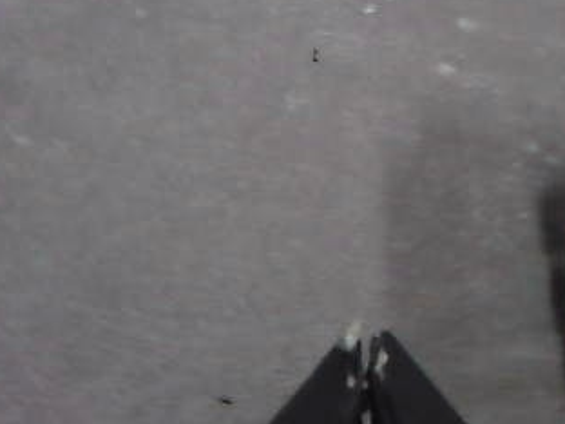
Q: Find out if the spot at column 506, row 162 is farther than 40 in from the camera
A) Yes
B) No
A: B
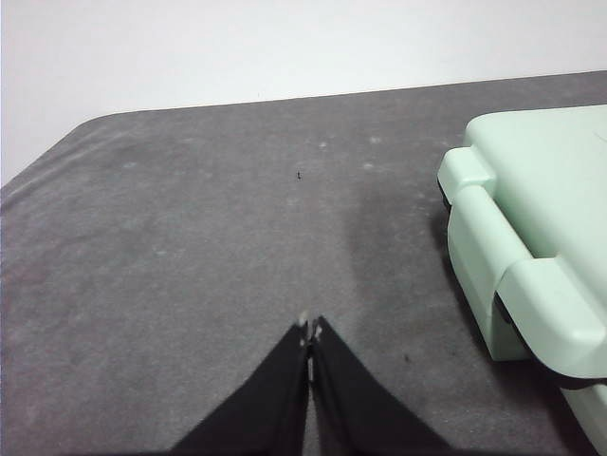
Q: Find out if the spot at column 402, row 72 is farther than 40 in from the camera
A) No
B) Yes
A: A
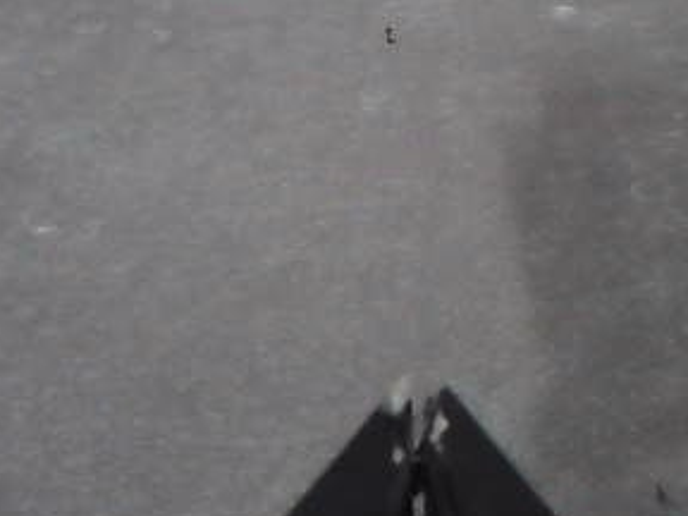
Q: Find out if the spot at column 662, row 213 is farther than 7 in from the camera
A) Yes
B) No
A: A
